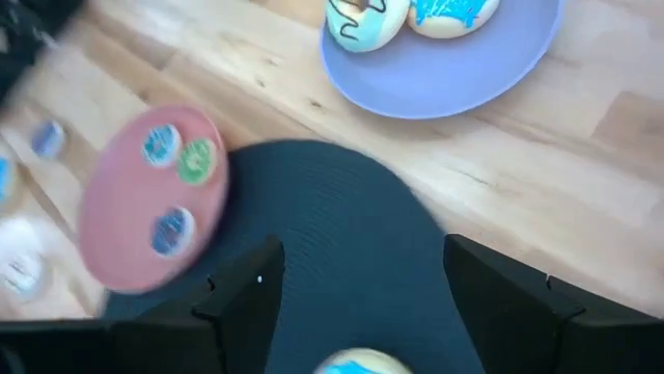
If the image were mirrored left to right before planning, on which side, left or right, would the pink plate near (135, 190) appear?
Answer: right
If I push the green donut from its right side, will it move toward the centre or away from the centre of the photo?
Answer: away from the centre
From the camera's view, to which side is the gripper displaced from the green donut, left or right?
Answer: right
